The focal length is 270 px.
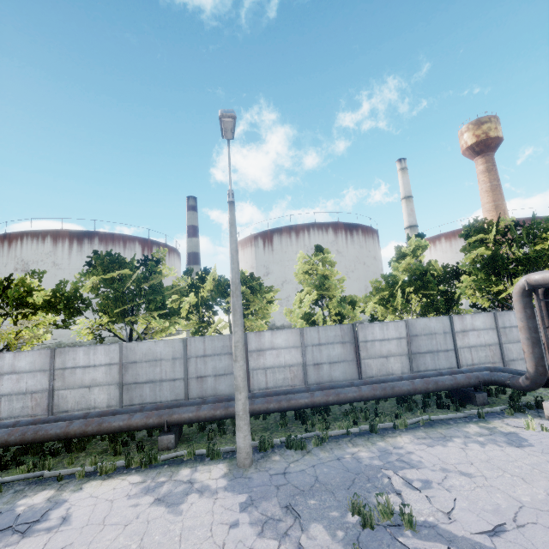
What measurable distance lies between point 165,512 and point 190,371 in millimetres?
6702

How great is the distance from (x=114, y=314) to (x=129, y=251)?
7473 centimetres

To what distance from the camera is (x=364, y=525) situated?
5688mm

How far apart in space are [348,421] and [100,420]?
9.03 metres

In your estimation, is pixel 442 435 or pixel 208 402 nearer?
pixel 442 435

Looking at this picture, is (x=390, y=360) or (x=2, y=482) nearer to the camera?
(x=2, y=482)

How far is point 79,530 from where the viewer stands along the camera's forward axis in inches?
245

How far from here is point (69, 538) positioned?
6.03 metres

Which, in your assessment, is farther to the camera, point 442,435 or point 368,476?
point 442,435

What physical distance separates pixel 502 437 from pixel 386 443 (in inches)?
148

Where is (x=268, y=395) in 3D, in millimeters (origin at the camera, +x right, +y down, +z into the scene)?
(-271, 5109, 11555)

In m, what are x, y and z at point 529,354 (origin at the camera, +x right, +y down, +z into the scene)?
(9.83, 3.09, 10.57)

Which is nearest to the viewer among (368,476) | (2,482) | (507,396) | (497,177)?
(368,476)

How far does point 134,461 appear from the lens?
8883 millimetres

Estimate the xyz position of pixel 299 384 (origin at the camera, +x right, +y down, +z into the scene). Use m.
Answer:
(1.27, 5.54, 13.80)

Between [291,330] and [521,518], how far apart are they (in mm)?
9727

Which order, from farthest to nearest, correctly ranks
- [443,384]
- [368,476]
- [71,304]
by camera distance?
[71,304], [443,384], [368,476]

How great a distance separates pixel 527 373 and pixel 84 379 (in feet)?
61.0

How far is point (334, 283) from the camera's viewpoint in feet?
54.4

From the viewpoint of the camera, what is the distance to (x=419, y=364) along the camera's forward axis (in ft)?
48.8

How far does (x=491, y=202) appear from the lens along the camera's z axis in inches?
2258

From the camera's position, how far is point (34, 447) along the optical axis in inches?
417

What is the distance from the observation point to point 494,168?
5803 centimetres
